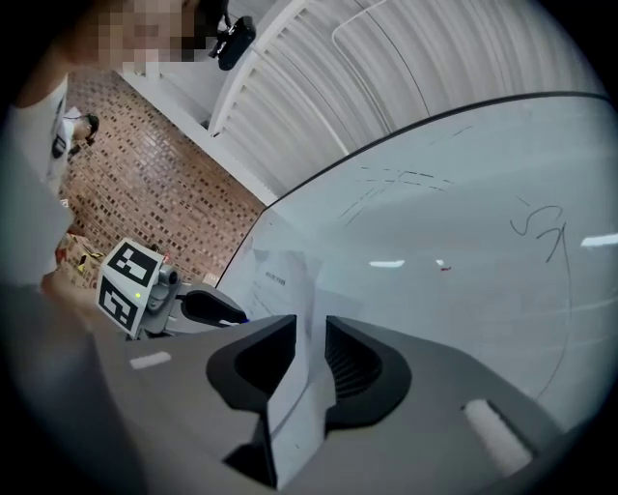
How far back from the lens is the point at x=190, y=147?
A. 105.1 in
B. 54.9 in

B

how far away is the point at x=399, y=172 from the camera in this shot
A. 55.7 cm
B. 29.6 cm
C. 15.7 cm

C

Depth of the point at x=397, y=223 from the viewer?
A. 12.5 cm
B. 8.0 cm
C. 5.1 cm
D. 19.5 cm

A

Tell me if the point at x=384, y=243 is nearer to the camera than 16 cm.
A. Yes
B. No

A

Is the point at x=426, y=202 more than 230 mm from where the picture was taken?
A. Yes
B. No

B

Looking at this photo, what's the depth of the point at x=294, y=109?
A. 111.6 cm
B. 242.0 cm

A

